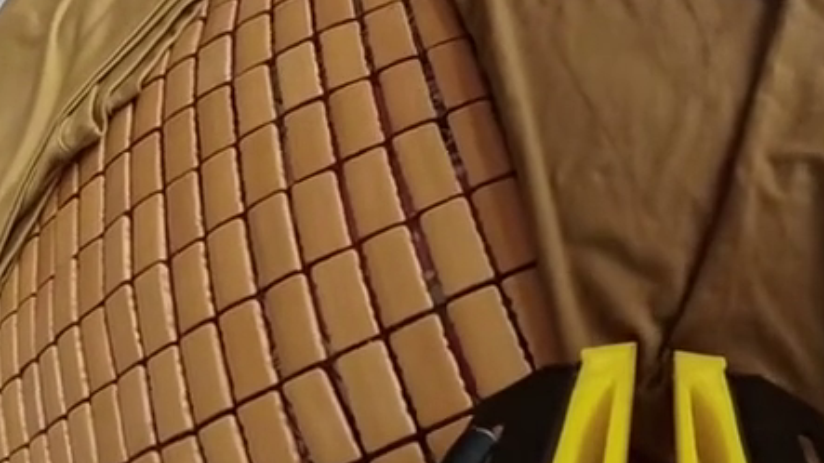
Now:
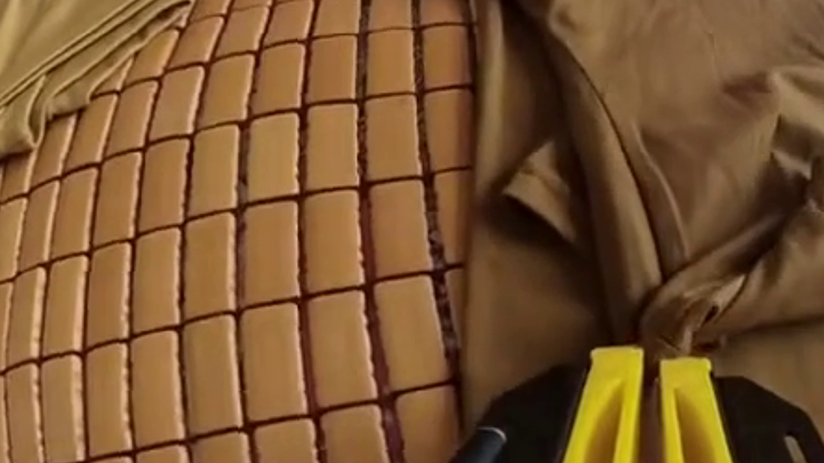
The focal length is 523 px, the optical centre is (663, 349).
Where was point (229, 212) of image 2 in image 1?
[272, 123]
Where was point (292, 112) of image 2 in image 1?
[307, 40]
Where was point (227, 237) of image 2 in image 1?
[273, 142]
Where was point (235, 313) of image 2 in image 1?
[287, 191]
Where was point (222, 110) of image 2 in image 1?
[251, 58]
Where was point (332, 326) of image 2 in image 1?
[363, 177]
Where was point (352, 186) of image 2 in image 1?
[365, 78]
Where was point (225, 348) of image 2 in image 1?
[282, 217]
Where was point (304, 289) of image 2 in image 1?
[338, 158]
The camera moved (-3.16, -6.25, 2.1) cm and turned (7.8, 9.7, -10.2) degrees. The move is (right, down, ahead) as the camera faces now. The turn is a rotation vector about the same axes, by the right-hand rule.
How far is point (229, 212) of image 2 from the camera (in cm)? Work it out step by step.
Match in image 1: (272, 123)
Lens distortion: too large to triangulate
Estimated depth: about 15.1 cm
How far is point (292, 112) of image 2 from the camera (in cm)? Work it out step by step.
Match in image 1: (307, 40)
Lens distortion: too large to triangulate
Estimated depth: about 16.6 cm
